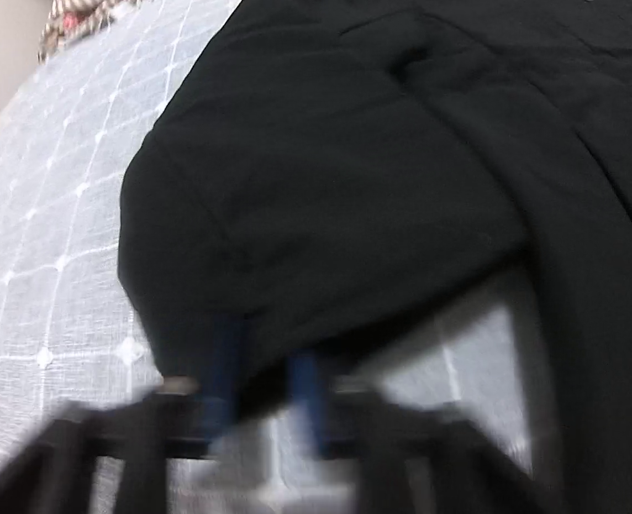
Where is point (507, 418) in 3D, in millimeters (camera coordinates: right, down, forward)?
(67, 54, 92)

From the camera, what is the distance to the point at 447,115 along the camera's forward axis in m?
0.132

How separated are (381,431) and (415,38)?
7.55 inches

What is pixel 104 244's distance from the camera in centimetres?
16.9

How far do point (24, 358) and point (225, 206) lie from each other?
0.549 ft

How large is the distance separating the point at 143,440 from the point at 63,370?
0.407ft

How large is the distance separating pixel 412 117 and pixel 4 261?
11.88 inches

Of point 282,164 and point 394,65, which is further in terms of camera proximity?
point 394,65

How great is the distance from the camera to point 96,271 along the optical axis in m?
0.161

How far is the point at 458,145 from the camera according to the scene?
118 mm

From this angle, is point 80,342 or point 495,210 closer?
point 495,210

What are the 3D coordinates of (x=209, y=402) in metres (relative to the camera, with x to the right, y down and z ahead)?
(-0.026, 0.037, 0.077)

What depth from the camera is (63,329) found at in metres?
0.147

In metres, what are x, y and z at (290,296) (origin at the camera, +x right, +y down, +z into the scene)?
(-0.008, 0.012, 0.106)

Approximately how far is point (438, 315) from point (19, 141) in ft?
1.591

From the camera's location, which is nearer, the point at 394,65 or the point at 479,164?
the point at 479,164

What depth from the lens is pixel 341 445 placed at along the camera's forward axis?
0.227 feet

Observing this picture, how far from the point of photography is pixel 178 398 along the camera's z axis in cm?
7.6

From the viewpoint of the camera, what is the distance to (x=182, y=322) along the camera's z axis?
111 mm

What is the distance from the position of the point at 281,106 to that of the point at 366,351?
100mm

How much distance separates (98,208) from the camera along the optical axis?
0.185 meters
